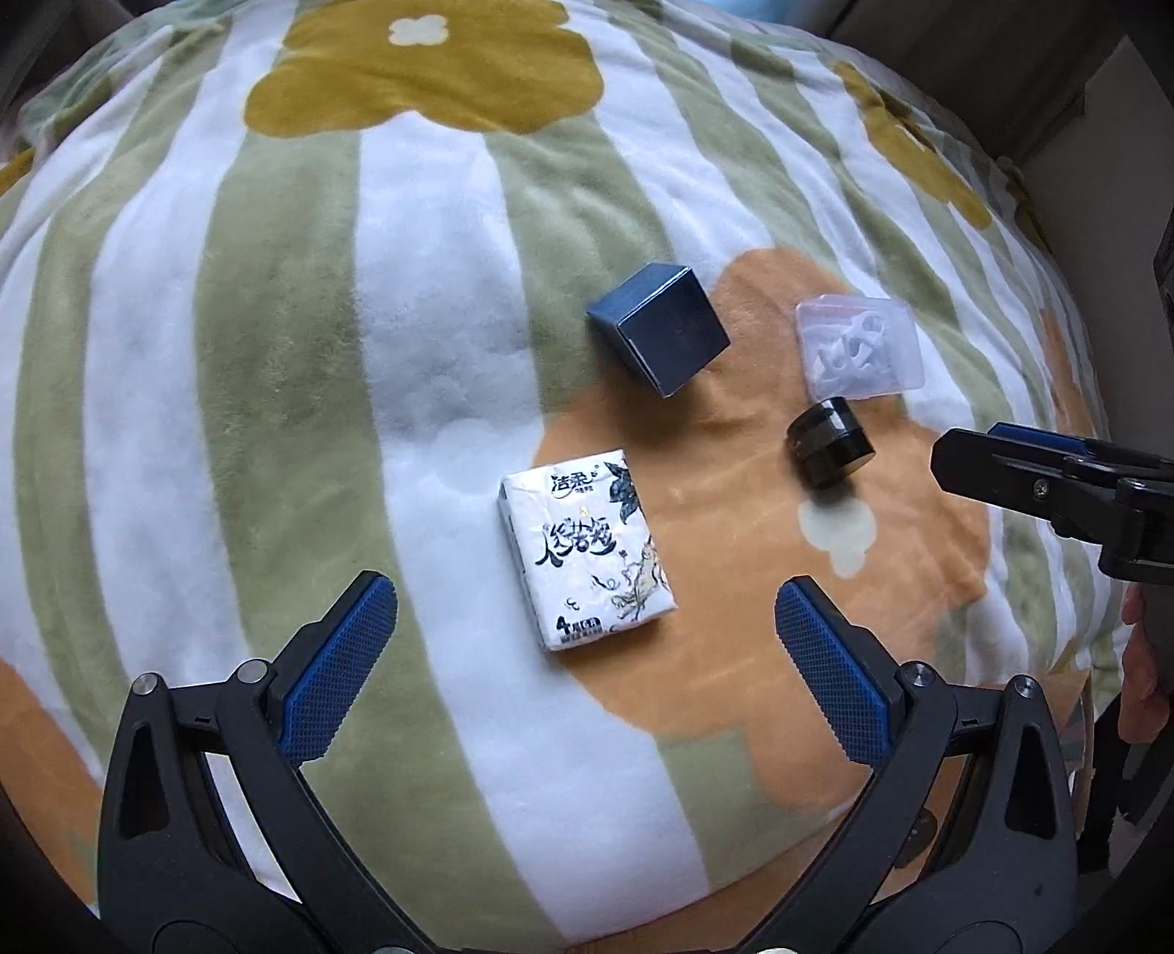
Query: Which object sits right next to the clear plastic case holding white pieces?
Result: A small black jar sits right next to the clear plastic case.
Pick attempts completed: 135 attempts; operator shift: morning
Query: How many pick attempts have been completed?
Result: 135 attempts have been completed.
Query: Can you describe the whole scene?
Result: Several small items, including a white packet with Chinese writing, a dark box, a black jar and a clear case, lie on a soft blanket with green and white stripes and large flowers. Black gripper jaws with blue pads reach in from the bottom, and another similar gripper is visible at the right.
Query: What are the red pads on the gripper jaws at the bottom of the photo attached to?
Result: The pads are blue, not red, and they are attached to the black gripper jaws.
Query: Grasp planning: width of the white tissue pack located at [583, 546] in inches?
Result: 1.8 in.
